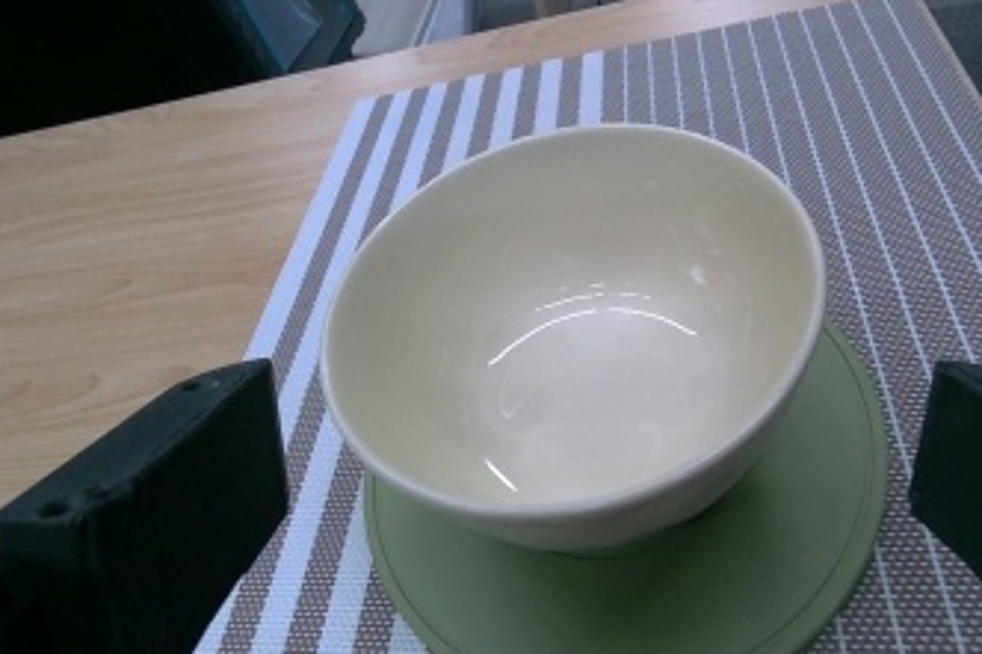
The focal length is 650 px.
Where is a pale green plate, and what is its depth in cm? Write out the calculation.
Pixel: (675, 614)
Endpoints: (411, 626), (884, 474)
Span in pixels = √((884 − 411)² + (626 − 474)²) = 497 px
True span ≈ 13.6 cm
Distance from the camera = focal length × true span / span in pixels = 650 × 13.6 / 497 = 17.8 cm
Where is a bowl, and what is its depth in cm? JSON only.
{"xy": [578, 315], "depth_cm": 21.3}
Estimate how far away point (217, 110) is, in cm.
42.8
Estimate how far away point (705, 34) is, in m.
0.333
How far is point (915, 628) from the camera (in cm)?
15.3
